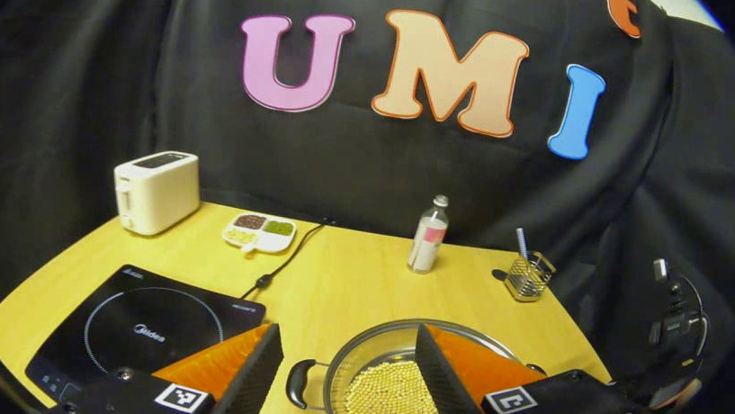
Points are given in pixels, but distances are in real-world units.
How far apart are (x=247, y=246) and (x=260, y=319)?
0.251 m

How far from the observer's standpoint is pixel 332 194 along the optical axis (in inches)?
29.14

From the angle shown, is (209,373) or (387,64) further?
(387,64)

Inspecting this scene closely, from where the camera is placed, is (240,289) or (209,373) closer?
(209,373)

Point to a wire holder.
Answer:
[529, 276]

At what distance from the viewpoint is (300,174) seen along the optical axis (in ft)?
2.382

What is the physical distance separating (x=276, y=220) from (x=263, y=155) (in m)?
0.205

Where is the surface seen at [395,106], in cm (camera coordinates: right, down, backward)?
(6.6, -26.1, -62.5)

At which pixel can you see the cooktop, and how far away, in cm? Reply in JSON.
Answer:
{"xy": [144, 326], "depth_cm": 25.2}

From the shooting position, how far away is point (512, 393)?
6.7 cm

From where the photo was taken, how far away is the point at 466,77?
0.578m

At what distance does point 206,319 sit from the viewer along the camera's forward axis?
30.5cm

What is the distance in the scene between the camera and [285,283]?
1.607 feet

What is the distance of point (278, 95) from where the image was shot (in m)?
0.641

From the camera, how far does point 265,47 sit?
0.590m

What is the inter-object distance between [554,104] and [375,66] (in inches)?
18.30

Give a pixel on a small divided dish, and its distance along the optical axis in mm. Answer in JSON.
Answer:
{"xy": [261, 231], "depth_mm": 609}

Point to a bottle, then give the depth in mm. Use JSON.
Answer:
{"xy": [427, 236], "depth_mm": 569}

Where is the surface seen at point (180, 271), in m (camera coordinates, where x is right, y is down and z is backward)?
(-0.341, 0.134, -0.437)

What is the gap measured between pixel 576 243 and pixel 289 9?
3.720 ft

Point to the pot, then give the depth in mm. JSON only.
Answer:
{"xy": [388, 407], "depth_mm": 251}

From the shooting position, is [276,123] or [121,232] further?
[276,123]

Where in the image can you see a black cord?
(264,282)
